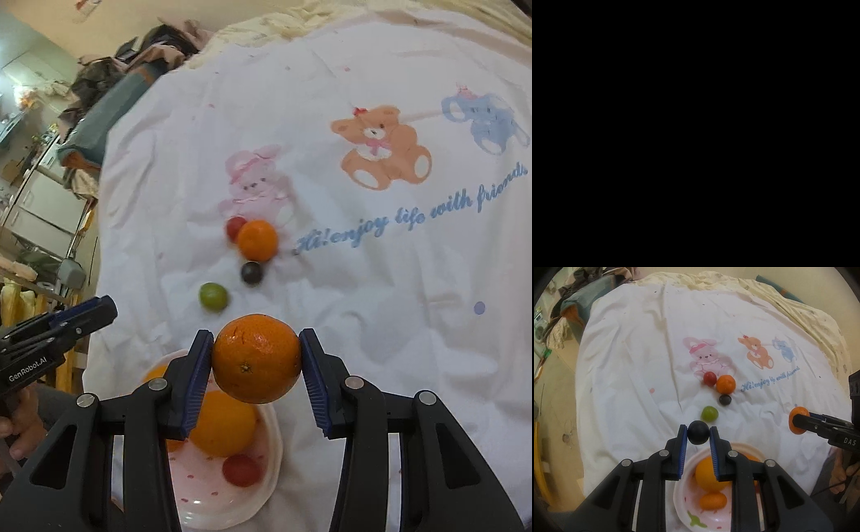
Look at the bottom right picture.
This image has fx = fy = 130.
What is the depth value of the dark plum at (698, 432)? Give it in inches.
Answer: 4.7
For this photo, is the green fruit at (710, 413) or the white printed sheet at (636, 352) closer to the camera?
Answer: green fruit
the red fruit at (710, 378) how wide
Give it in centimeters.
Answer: 3.2
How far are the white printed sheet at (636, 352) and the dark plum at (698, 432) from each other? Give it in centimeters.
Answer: 25.7
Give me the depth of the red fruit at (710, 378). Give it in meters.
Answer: 0.269
